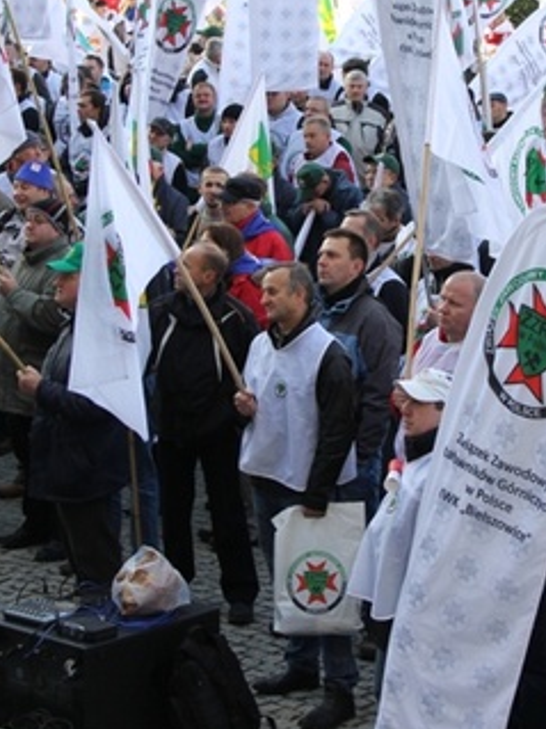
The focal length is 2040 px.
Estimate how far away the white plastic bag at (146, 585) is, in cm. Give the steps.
Endpoints: (111, 591), (190, 590)
Actual span ≈ 31.4 cm
Apparent span = sqrt((190 - 111)^2 + (591 - 590)^2) = 79 px
Depth = focal length * actual span / apparent span = 2040 * 31.4 / 79 = 810.8 cm
